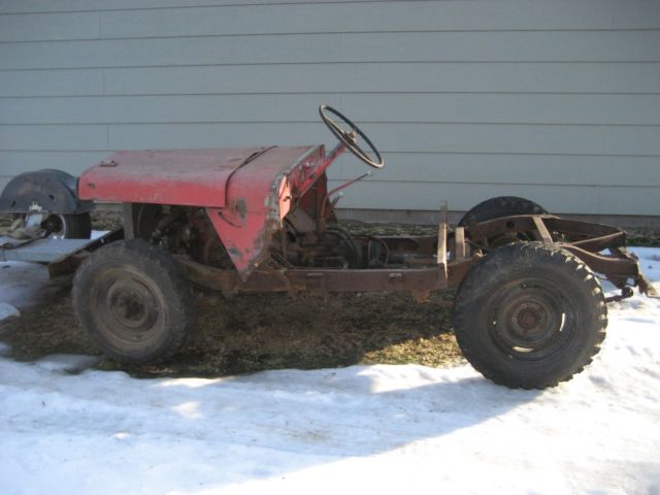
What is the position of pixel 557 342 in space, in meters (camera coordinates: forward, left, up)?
(3.01, -1.24, -0.52)

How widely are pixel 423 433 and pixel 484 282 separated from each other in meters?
0.88

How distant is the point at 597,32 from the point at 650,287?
4.29 m

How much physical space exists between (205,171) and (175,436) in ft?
5.04

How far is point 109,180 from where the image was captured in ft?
11.3

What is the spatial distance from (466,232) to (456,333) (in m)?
1.32

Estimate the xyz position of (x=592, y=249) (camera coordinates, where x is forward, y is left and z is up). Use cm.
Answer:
(376, -179, -1)

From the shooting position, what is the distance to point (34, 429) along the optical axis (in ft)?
8.85

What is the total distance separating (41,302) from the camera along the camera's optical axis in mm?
4676

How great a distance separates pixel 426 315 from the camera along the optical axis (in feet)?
14.4

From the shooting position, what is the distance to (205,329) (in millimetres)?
4113

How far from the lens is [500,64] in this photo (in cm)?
655

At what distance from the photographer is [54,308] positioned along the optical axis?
14.9ft

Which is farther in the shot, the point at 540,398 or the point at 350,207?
the point at 350,207

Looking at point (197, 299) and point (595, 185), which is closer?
point (197, 299)

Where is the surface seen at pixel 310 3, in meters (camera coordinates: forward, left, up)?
(6.68, 0.23, 2.95)

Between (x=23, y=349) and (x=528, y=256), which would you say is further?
(x=23, y=349)

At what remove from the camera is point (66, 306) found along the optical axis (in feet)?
15.0

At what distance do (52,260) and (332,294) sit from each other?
7.34 ft

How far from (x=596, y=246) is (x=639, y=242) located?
10.2ft

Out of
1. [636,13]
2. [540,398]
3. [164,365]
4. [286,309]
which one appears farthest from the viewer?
[636,13]

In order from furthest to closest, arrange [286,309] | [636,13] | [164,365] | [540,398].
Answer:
1. [636,13]
2. [286,309]
3. [164,365]
4. [540,398]

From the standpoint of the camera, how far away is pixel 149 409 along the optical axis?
2.87 m
